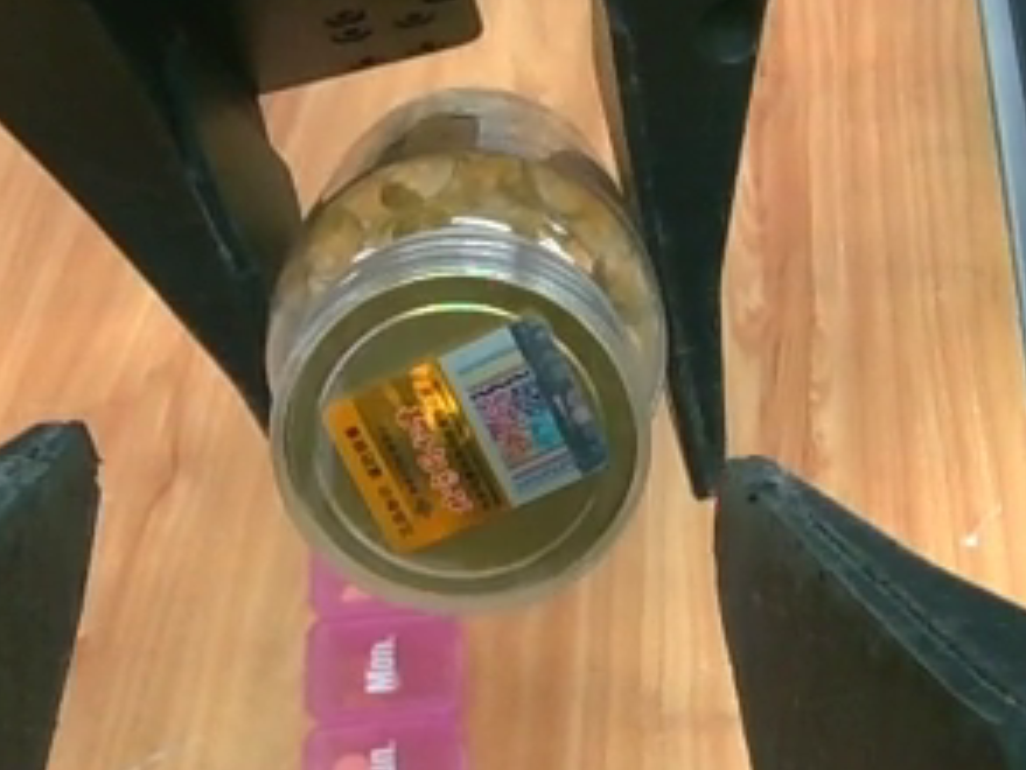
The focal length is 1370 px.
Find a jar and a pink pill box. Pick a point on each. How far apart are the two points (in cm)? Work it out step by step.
Jar: pixel (467, 320), depth: about 13.8 cm
Pink pill box: pixel (390, 663), depth: about 34.1 cm
Offset in the image plane: about 8.9 cm
Depth offset = 34.1 - 13.8 = 20.3 cm
Straight-line distance = sqrt(offset in the image plane^2 + depth offset^2) = sqrt(8.9^2 + 20.3^2) = 22.2 cm
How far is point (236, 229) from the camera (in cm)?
17.6
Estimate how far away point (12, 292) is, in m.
0.486
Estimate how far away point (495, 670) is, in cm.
35.9
